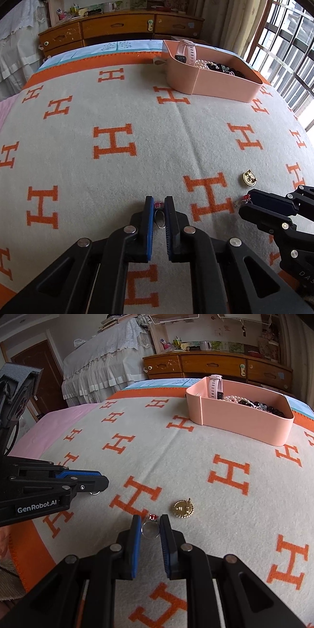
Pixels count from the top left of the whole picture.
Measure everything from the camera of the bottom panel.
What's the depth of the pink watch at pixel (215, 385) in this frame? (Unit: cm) Roughly 20.3cm
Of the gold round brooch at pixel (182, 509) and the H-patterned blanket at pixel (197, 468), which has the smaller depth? The gold round brooch
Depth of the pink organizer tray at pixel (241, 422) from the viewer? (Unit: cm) Roughly 17.4cm
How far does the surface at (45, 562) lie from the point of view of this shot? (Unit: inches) Roughly 4.5in
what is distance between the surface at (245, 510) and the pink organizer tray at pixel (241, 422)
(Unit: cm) Roughly 12.3cm
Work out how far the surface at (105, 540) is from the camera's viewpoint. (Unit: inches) Roughly 5.0in
